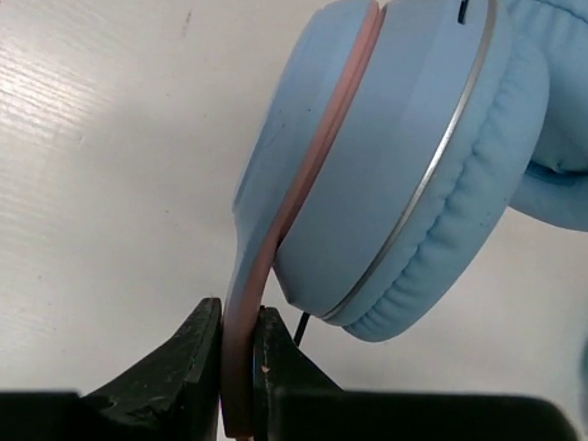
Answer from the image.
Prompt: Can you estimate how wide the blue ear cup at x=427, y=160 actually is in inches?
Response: Looks like 1.4 inches.

